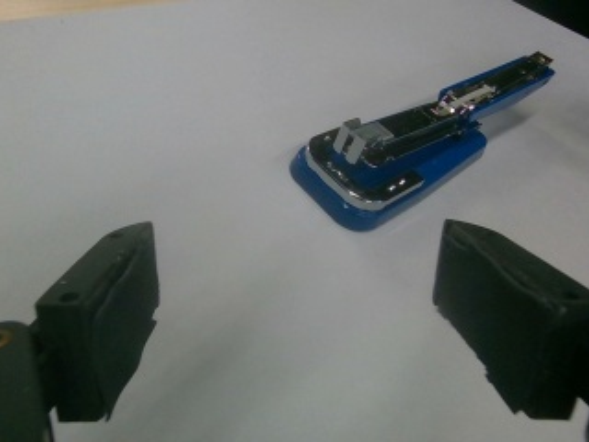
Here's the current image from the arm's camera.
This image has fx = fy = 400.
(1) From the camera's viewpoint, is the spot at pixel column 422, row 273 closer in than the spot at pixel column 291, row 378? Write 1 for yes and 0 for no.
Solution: 0
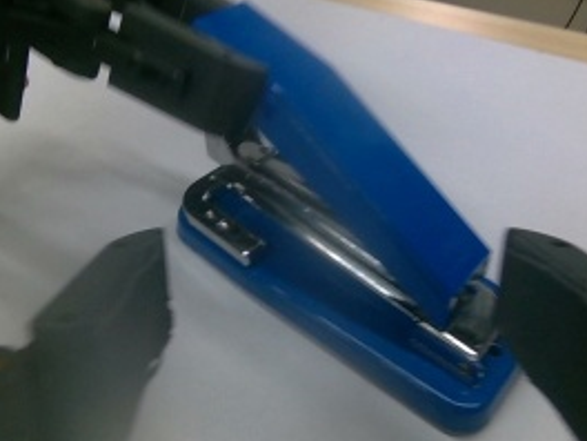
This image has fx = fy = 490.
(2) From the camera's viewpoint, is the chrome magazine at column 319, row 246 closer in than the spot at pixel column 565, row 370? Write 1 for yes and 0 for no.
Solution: 0
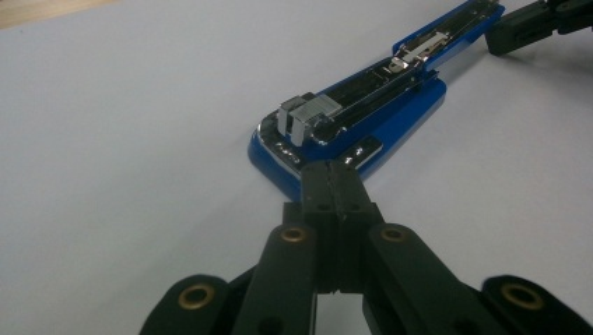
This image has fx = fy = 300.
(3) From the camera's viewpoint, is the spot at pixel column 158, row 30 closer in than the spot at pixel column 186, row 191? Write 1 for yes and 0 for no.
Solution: 0
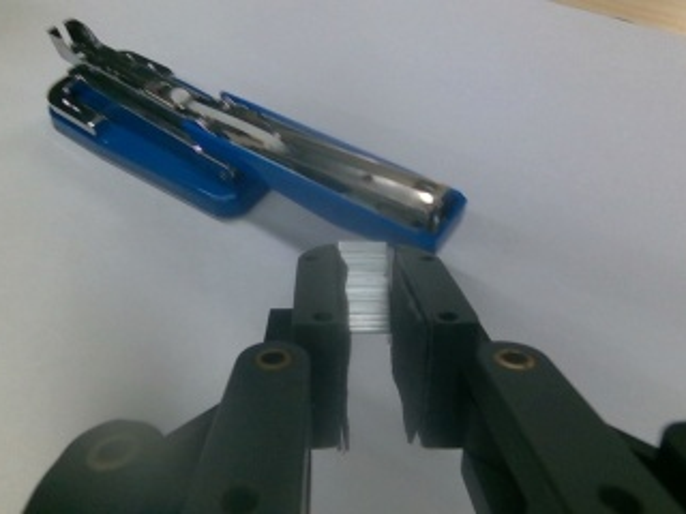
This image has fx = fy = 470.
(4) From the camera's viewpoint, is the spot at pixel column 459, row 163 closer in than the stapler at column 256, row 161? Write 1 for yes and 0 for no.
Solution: 0
